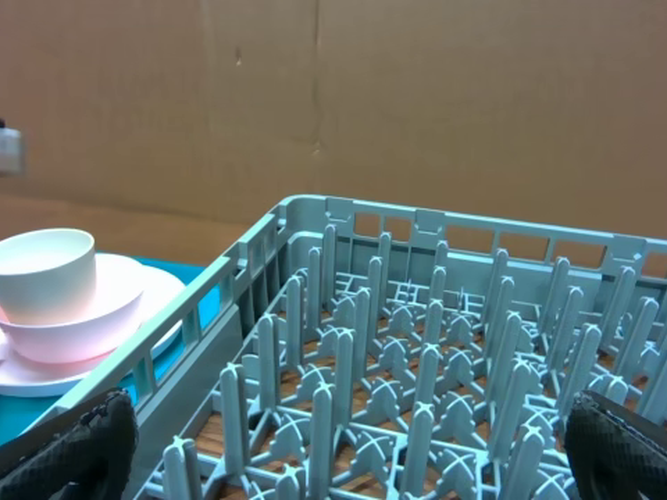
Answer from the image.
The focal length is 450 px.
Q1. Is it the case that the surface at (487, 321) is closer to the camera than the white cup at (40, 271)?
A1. nope

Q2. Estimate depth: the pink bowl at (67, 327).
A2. Roughly 337 millimetres.

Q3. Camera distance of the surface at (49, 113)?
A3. That's 674 millimetres.

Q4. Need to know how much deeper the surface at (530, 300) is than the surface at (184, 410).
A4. By about 137 millimetres.

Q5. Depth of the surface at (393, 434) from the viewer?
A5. Looks like 298 millimetres.

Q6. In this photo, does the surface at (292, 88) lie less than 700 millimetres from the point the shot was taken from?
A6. yep

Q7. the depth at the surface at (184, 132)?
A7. It's roughly 631 millimetres from the lens.

